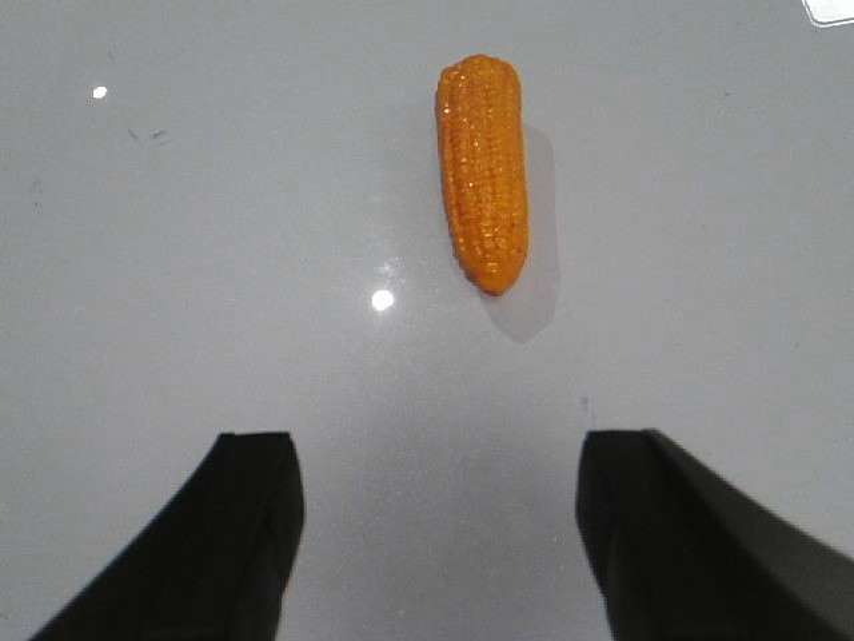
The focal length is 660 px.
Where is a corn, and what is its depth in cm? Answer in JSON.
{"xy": [478, 94], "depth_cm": 33.4}
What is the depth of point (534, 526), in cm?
27.4
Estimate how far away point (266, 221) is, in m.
0.39
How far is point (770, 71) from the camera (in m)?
0.35
